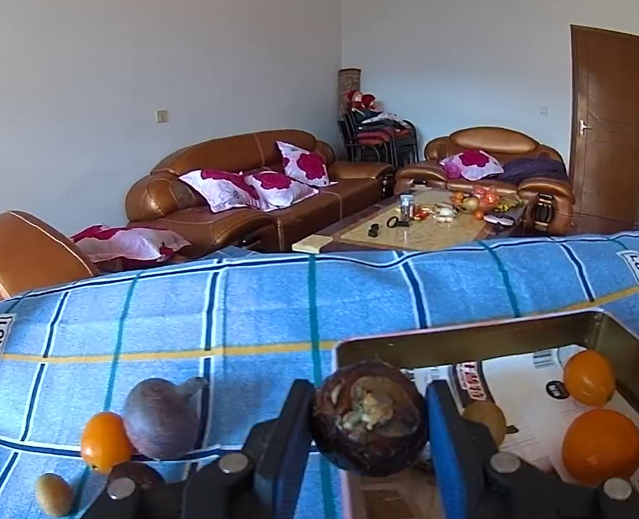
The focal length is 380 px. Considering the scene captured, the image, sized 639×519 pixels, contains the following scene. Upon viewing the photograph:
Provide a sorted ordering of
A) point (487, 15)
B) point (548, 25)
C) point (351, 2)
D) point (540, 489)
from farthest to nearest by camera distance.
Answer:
point (351, 2) > point (487, 15) > point (548, 25) > point (540, 489)

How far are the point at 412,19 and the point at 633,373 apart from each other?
446.6 cm

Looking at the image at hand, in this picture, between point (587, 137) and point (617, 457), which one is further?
point (587, 137)

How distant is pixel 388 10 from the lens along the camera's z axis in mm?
3670

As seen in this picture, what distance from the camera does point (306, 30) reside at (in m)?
3.498

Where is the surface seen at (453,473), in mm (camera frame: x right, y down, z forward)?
(30, 49, 74)

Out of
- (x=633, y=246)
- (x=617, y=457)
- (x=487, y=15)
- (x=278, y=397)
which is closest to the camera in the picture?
(x=617, y=457)

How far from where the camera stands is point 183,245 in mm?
1575

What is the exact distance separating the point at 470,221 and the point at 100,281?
1.619m

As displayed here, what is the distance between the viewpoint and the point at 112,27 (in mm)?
1880

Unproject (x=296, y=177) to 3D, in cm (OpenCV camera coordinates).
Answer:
(-17.9, -61.9, 284.6)

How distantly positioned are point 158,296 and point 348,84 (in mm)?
4386

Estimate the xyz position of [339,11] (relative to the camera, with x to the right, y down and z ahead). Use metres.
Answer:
(0.140, -3.002, 3.909)

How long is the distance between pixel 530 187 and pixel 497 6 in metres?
2.202

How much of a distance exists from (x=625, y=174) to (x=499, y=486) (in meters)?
4.382

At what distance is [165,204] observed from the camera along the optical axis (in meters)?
2.146

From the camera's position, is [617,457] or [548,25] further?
[548,25]

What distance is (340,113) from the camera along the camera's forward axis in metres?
4.098

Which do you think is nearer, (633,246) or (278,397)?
(278,397)

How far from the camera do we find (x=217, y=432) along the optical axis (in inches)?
8.45

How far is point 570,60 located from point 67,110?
4311 mm

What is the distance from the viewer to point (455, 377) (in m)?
0.233

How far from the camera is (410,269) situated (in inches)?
11.69
